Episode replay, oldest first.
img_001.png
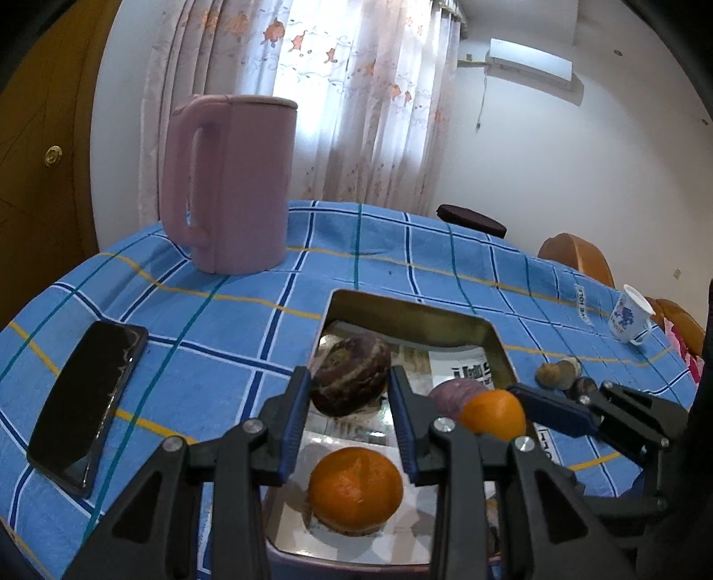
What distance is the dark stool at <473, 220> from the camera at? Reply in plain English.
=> The depth of the dark stool at <473, 220> is 1.882 m.
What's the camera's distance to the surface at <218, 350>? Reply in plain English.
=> The distance from the camera to the surface at <218, 350> is 0.199 m.
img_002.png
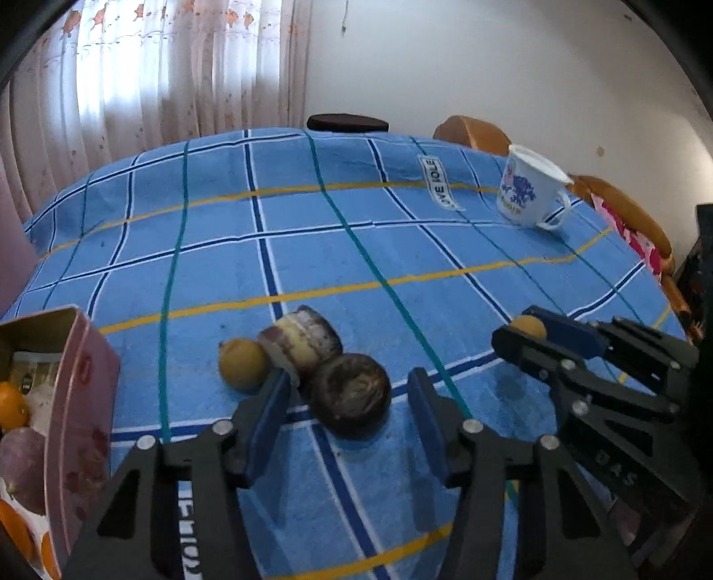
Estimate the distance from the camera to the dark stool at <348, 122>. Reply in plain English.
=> The distance from the camera to the dark stool at <348, 122> is 1.609 m.
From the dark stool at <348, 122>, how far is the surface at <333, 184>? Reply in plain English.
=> The distance of the dark stool at <348, 122> from the surface at <333, 184> is about 1.752 m.
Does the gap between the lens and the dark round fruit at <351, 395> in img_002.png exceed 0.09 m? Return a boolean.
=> true
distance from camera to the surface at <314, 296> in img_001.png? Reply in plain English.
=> The surface at <314, 296> in img_001.png has a depth from the camera of 0.293 m.
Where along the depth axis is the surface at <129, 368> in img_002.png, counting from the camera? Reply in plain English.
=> The scene depth at the surface at <129, 368> in img_002.png is 0.122 m.
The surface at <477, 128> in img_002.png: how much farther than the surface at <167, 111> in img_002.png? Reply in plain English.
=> Subtracting the depth of the surface at <167, 111> in img_002.png from that of the surface at <477, 128> in img_002.png gives 0.262 m.
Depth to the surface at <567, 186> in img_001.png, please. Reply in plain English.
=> The depth of the surface at <567, 186> in img_001.png is 1.653 m.
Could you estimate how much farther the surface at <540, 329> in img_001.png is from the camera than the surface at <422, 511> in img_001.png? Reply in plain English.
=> From the camera, the surface at <540, 329> in img_001.png is more distant than the surface at <422, 511> in img_001.png by 0.195 m.
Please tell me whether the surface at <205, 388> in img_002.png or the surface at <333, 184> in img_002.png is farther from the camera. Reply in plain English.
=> As for the surface at <205, 388> in img_002.png and the surface at <333, 184> in img_002.png, the farther away is the surface at <333, 184> in img_002.png.
